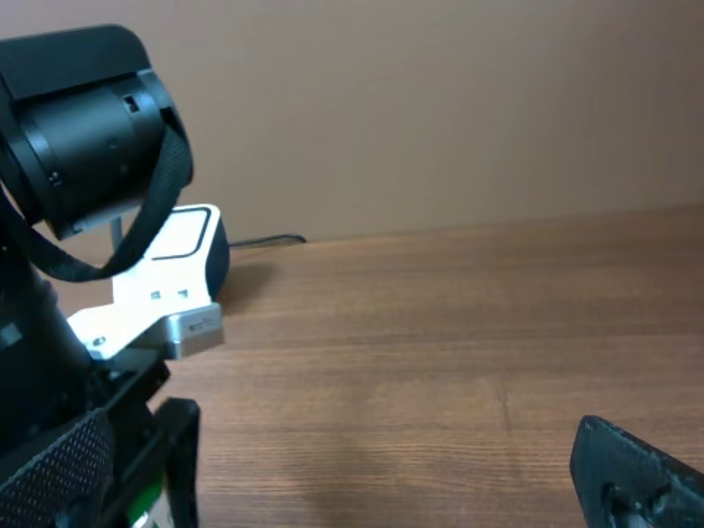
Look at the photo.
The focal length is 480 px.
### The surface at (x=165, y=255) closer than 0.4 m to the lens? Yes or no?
no

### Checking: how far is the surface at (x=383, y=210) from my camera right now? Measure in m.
0.620 m

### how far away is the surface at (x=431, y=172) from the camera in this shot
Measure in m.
0.593 m

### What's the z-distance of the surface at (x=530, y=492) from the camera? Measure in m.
0.278 m

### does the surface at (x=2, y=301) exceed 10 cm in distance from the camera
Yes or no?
yes

